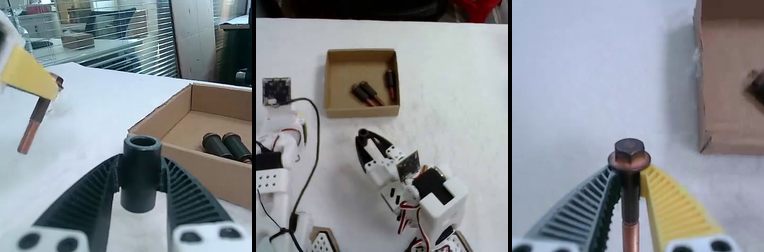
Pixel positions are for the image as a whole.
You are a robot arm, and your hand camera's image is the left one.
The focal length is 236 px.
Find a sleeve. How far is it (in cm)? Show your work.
Pixel: (141, 176)
Edge pixels: (140, 135), (140, 212)
Span in pixels = 212 - 135 = 77 px
Real span ≈ 4.0 cm
Distance = focal length * real span / span in pixels = 236 * 4.0 / 77 = 12.3 cm
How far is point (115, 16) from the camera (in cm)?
118.2
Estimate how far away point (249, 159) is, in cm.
21.6
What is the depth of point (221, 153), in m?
0.22
